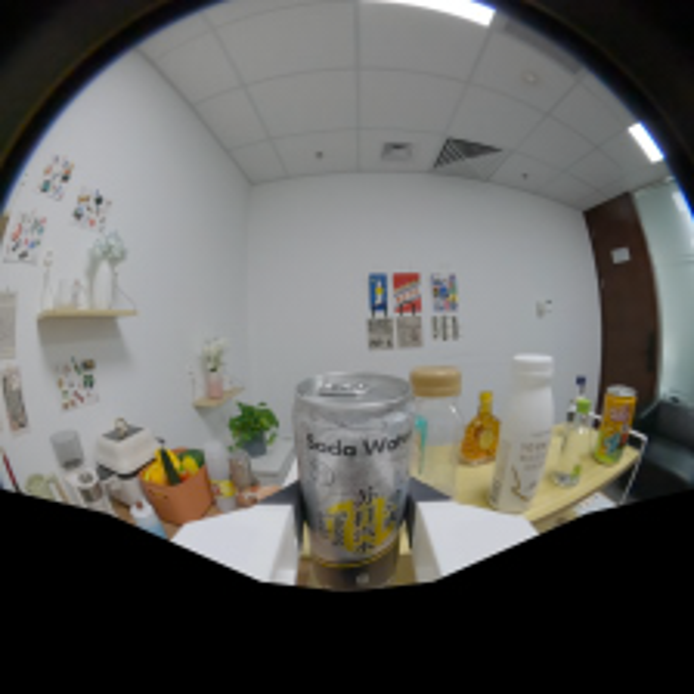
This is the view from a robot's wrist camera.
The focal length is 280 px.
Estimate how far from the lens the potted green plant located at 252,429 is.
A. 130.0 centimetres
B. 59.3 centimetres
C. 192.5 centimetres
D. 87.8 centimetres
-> A
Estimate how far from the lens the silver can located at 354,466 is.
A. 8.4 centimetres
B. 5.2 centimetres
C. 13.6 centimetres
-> A
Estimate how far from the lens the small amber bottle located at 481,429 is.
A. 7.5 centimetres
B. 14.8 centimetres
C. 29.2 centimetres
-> C
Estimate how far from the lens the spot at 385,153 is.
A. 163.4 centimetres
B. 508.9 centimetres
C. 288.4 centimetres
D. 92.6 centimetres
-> A
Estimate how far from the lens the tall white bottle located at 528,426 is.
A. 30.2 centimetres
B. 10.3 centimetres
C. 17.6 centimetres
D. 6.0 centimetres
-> C
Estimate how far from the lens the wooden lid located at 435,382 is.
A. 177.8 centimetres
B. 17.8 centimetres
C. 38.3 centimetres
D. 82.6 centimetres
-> B
